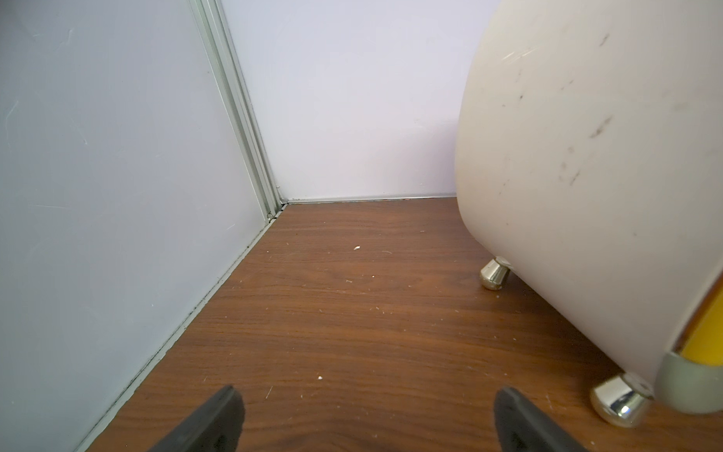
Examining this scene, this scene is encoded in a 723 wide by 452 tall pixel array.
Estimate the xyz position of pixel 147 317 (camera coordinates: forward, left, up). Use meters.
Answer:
(0.292, 0.242, -0.097)

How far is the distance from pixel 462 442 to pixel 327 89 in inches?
17.87

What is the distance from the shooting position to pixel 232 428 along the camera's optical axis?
8.1cm

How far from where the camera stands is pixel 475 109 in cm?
19.1

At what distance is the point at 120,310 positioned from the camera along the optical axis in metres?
0.27

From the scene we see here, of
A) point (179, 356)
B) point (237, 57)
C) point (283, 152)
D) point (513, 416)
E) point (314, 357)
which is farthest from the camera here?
point (283, 152)

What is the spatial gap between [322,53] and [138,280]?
37.8 cm

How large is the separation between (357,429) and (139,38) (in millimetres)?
437

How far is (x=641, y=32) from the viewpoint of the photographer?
0.11 meters

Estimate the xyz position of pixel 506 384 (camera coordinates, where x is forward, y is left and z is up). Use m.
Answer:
(0.187, -0.108, -0.111)

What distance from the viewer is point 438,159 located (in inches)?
18.01

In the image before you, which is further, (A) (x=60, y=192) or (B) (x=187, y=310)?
(B) (x=187, y=310)

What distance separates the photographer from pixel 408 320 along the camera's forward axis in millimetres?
247

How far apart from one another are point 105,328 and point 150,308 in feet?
0.15

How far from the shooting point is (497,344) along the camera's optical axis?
0.21m

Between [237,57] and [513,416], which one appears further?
[237,57]

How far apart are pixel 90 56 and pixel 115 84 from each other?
2.5 cm

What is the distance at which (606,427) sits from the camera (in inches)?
6.22

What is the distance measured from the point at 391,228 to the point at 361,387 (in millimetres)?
227

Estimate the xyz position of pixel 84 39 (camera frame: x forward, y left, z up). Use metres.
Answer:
(0.260, 0.259, 0.163)

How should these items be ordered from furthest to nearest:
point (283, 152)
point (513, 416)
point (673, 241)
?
point (283, 152), point (673, 241), point (513, 416)

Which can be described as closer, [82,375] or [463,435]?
[463,435]

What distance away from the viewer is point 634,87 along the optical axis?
0.11m
